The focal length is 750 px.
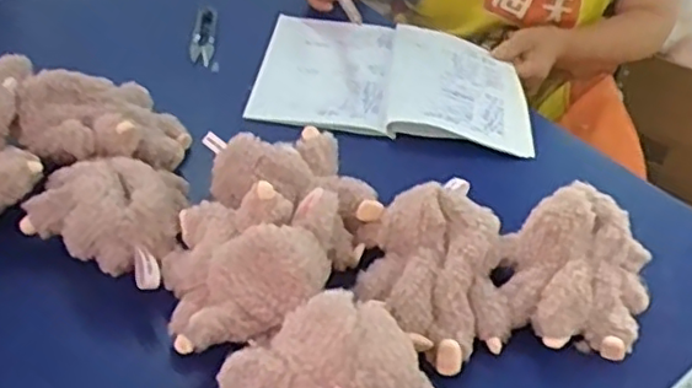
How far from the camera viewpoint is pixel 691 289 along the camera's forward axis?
57.6 centimetres

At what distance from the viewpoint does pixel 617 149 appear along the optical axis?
2.928ft

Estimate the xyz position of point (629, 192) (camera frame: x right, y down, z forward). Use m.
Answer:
(0.258, -0.002, 0.683)

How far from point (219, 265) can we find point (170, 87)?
2.628ft

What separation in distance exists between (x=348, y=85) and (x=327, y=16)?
14.6 centimetres

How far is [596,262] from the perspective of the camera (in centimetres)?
52.4

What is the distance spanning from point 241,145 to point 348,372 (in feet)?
0.671

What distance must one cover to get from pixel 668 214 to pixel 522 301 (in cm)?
22.0

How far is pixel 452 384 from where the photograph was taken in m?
0.491

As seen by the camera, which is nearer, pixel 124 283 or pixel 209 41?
pixel 124 283

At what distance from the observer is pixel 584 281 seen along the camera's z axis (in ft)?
1.670

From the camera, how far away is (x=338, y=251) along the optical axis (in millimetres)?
546

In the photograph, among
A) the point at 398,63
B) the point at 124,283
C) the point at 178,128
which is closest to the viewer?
the point at 124,283

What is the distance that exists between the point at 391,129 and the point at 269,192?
0.210 metres

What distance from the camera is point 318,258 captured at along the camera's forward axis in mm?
489

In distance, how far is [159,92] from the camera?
120.7 centimetres

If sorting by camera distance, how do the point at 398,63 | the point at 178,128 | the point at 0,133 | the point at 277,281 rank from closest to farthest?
the point at 277,281
the point at 0,133
the point at 178,128
the point at 398,63

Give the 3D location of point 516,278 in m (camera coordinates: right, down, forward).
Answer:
(0.120, 0.059, 0.527)

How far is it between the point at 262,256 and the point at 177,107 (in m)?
0.832

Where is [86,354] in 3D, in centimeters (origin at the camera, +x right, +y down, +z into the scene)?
(-17.6, 10.9, 50.4)

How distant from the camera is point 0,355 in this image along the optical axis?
1.671 feet

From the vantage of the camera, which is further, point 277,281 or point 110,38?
point 110,38

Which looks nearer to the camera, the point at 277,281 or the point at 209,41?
the point at 277,281
